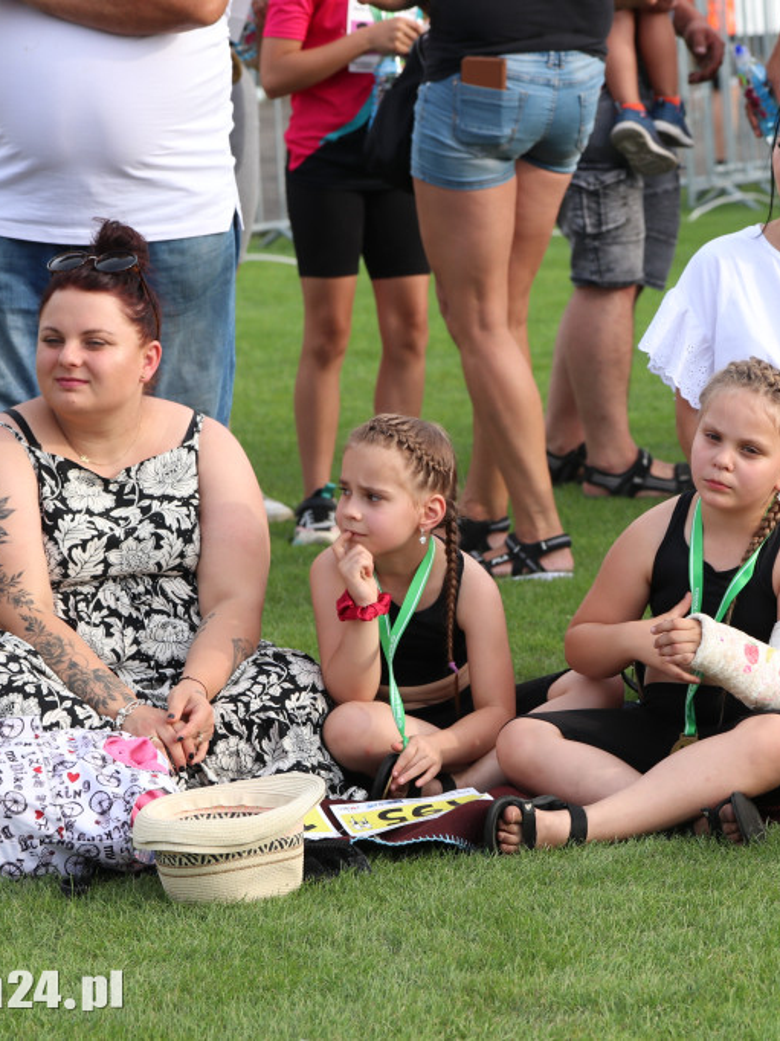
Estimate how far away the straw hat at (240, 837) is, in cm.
572.7
